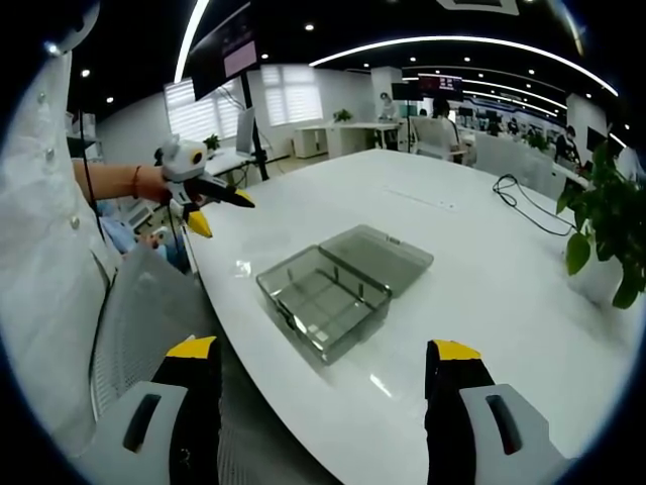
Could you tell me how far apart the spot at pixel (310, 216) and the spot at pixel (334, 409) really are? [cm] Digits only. 44.9
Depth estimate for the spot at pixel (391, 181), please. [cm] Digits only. 71.6
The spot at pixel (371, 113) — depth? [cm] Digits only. 587.7
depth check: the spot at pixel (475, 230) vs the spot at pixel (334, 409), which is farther spot at pixel (475, 230)
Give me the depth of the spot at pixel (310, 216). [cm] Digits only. 54.8
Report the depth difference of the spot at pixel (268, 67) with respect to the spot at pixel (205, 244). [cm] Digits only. 332.9
